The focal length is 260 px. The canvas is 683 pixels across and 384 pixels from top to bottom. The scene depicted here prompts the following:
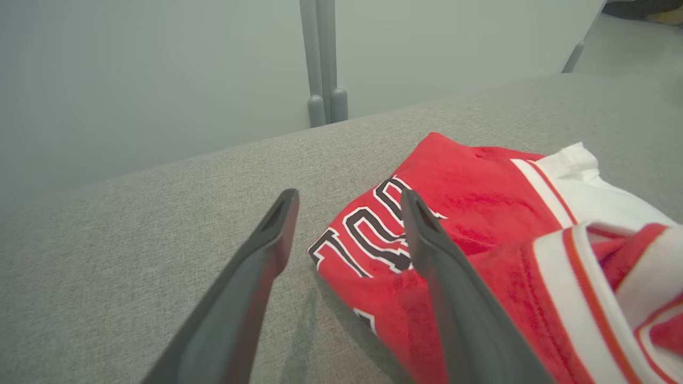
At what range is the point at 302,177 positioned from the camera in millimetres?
231

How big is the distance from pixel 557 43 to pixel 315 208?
38.72 inches

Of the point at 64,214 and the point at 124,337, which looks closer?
the point at 124,337

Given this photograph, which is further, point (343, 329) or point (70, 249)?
point (70, 249)

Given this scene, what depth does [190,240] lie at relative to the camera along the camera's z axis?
18.7 centimetres

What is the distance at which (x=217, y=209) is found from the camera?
0.21 meters

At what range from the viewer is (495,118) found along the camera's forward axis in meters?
0.29

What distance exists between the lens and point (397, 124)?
28.4cm

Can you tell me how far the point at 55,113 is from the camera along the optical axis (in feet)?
1.29

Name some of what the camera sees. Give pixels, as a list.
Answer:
- garment [479, 213]

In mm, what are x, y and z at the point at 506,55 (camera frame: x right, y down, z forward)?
(471, -367, 726)

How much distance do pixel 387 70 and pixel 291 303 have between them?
585mm

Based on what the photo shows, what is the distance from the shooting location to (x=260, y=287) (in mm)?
73

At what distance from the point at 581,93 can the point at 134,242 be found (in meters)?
0.53

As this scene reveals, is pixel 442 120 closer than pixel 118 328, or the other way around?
pixel 118 328

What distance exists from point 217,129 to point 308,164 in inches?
14.92

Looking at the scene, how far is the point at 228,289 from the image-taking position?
0.218 ft

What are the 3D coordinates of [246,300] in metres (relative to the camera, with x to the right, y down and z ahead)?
(-0.024, 0.030, 0.067)
